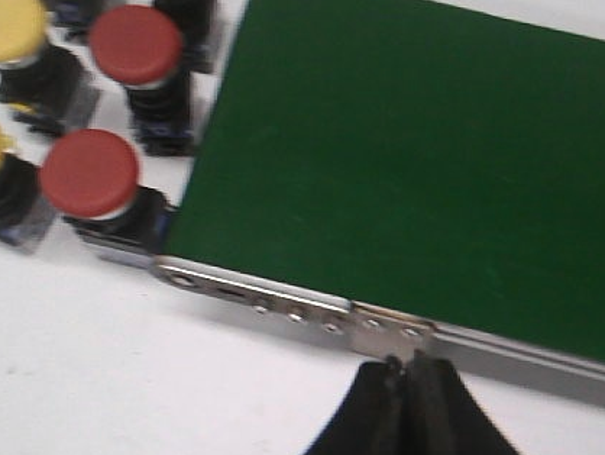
- Does a 7 cm opening suffice to grasp the red button at (89,176) across its width?
(A) Yes (B) No
- A
- Can you tell how far the yellow button at (2,19) is from the camera?
(A) 18.1 cm (B) 10.9 cm (C) 30.3 cm (D) 50.5 cm
- C
- Compute the depth of the red button at (89,176) in camera coordinates.
(A) 6.4 cm (B) 13.3 cm (C) 27.9 cm (D) 58.6 cm
- C
